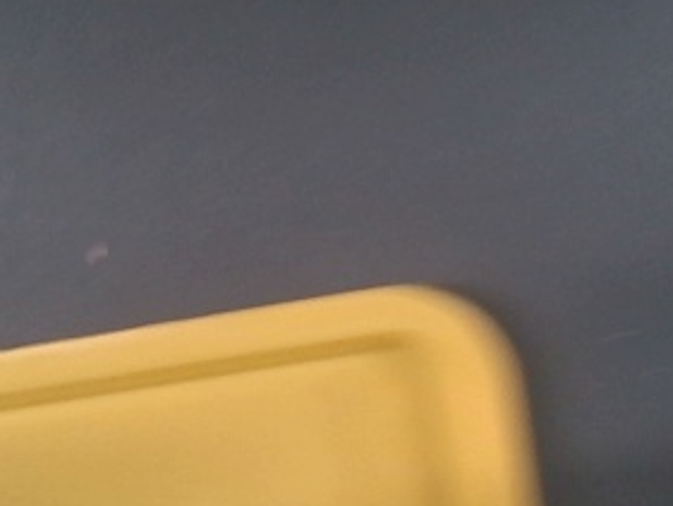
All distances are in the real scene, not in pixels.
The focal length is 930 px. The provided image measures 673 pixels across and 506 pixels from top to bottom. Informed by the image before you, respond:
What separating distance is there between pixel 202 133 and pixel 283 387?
0.299 feet

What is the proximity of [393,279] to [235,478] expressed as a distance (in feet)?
0.295

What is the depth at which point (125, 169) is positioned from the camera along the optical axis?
32.0 cm

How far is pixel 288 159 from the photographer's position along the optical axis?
0.318 meters

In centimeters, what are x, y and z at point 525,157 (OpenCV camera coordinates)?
(6.3, -3.1, 31.6)

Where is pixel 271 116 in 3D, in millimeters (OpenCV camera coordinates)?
(-22, -45, 317)

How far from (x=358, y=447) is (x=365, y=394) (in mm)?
19

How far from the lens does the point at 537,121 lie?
31.5 centimetres

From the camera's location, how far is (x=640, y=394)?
319 millimetres

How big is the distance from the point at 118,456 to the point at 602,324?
0.175m

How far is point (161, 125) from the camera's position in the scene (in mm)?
318

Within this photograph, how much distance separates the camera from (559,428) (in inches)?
12.62

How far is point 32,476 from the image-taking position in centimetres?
32.5

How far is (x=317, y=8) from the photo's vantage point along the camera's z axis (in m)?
0.315

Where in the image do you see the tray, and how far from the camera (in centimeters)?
(329, 411), 32.1 centimeters
